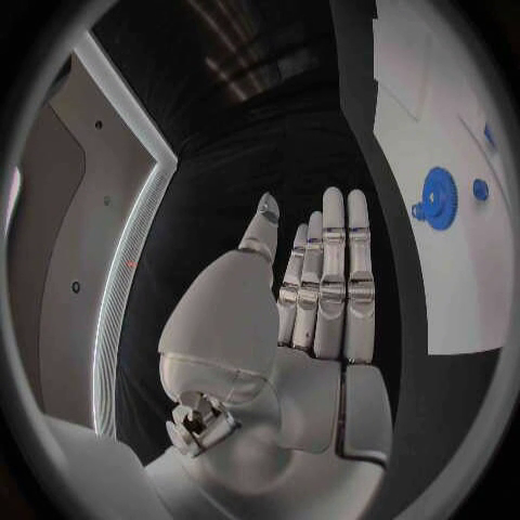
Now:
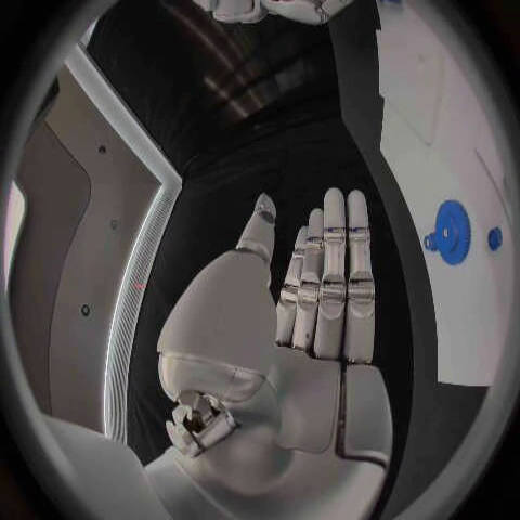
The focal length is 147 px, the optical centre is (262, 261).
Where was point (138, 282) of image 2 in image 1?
[129, 259]
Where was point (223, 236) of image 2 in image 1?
[216, 217]
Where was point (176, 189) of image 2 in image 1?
[171, 168]
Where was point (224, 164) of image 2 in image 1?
[221, 145]
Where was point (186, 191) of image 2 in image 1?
[181, 170]
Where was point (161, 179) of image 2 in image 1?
[157, 158]
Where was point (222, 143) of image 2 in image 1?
[220, 125]
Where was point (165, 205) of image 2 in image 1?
[159, 183]
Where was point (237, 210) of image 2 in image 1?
[232, 191]
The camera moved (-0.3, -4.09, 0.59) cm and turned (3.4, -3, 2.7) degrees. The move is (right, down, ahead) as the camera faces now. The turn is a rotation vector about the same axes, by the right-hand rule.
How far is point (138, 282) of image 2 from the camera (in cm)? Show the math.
In image 1: (129, 259)
Lens distortion: too large to triangulate
Estimated depth ≈ 101.5 cm
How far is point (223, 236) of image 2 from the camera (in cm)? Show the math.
In image 1: (216, 217)
Lens distortion: too large to triangulate
Estimated depth ≈ 92.4 cm
